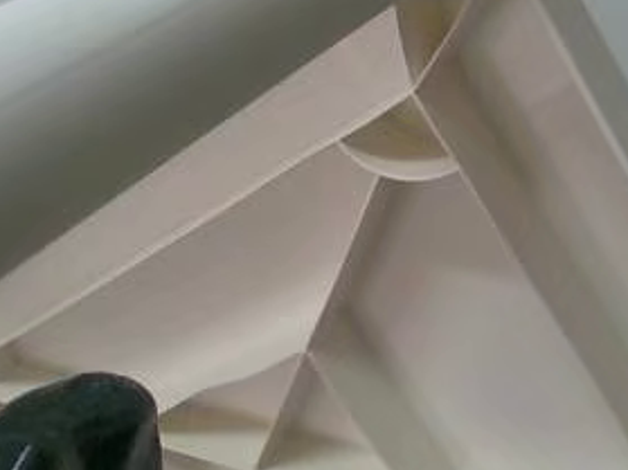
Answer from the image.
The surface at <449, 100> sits 13 in from the camera.
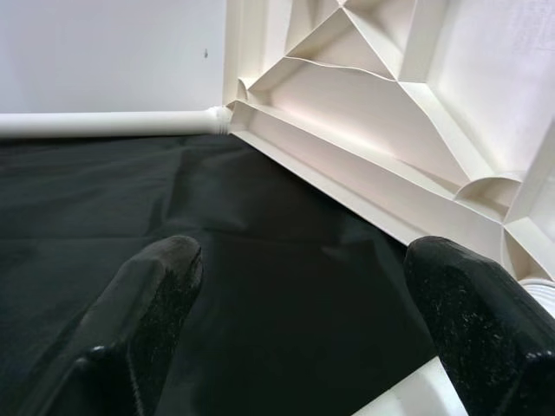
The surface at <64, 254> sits 11 in from the camera.
